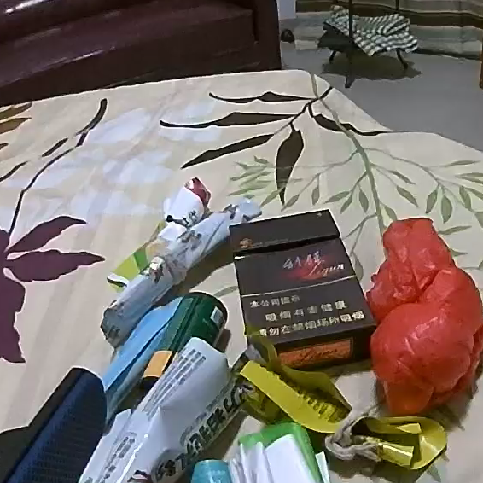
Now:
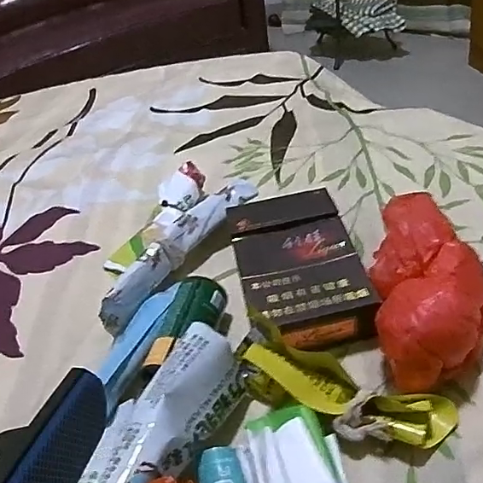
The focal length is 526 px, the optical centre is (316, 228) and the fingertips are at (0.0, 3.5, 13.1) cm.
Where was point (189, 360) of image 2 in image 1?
[187, 375]
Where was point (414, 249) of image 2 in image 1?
[411, 275]
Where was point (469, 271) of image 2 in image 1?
[464, 298]
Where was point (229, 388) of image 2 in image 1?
[224, 403]
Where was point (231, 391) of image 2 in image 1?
[226, 406]
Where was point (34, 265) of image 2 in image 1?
[39, 273]
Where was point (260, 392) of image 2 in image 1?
[254, 409]
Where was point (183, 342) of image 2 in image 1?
[181, 357]
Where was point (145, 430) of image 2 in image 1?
[140, 440]
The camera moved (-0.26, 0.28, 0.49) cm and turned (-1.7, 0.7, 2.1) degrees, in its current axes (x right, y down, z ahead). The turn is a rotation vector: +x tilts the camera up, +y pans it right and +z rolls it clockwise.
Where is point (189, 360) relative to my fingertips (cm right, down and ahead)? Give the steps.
Match in image 1: (187, 375)
Lens distortion: small
Corrected for the turn = (187, 375) rotated by (1.7, -0.7, -2.1) degrees = (186, 363)
Parallax in x = 186 - 189 = -3 px, too small to triangulate
Depth by eye ≈ 18.0 cm
Right of the camera ≈ -4.5 cm
Down from the camera ≈ 4.7 cm
From the fingertips = (right, down, depth) - fingertips = (-4.5, 4.7, 18.0) - (0.0, 3.5, 13.1) = (-4.5, 1.2, 4.9) cm
Between the fingers? no
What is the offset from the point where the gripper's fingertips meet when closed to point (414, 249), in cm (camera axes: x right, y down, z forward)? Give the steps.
Match in image 1: (411, 275)
Lens distortion: small
Corrected for the turn = (411, 275) rotated by (1.7, -0.7, -2.1) degrees = (406, 256)
Parallax in x = 406 - 414 = -8 px, too small to triangulate
Depth by eye ≈ 21.7 cm
Right of the camera = (x - centre x) * depth / focal length = (414 - 316) * 21.7 / 526 = 4.0 cm
Down from the camera = (y - centre y) * depth / focal length = (249 - 228) * 21.7 / 526 = 0.9 cm
From the fingertips = (right, down, depth) - fingertips = (4.0, 0.9, 21.7) - (0.0, 3.5, 13.1) = (4.0, -2.6, 8.6) cm
Between the fingers? no
